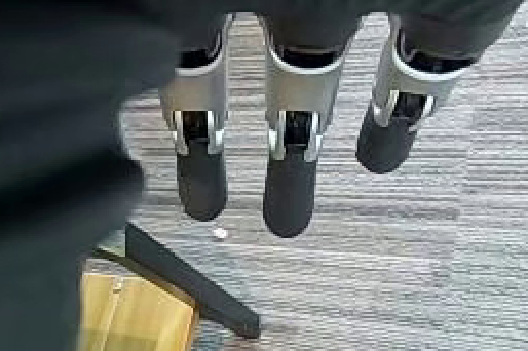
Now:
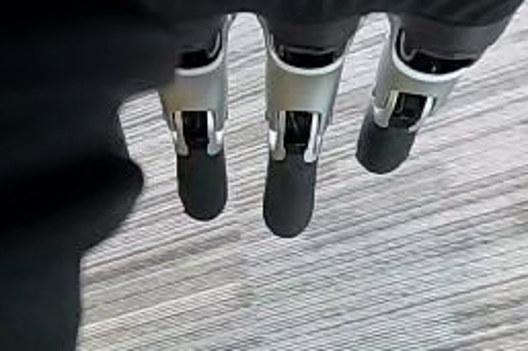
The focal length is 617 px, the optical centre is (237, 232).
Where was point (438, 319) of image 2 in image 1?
out of view
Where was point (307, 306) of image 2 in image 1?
[502, 310]
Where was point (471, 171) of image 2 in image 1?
out of view
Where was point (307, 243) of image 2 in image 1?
[527, 247]
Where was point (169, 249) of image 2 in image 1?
[380, 204]
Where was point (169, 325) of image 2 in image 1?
[353, 276]
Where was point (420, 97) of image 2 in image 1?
on the gripper
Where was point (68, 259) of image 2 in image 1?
on the gripper
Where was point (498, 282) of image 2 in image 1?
out of view
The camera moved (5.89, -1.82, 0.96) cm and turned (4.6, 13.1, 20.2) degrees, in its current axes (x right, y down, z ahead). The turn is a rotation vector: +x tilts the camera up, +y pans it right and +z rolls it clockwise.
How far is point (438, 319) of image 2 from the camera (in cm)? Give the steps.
Same point in image 1: out of view, so can't triangulate
Depth ≈ 53.0 cm
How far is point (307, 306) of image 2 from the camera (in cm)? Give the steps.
Same point in image 1: (502, 310)
Lens distortion: small
With the camera's turn undone = (502, 310) rotated by (-4.6, -13.1, -20.2) degrees = (369, 286)
Shift in x = 369 − 307 = 62 px
Pixels from centre = 369 − 237 = 132 px
Depth = (focal length × move right − pixels from centre × move ahead) ÷ shift = (617 × 5.89 − 132 × 0.96) ÷ 62 = (3634.13 − 126.72) ÷ 62 = 3507.41 ÷ 62 = 56.6 cm
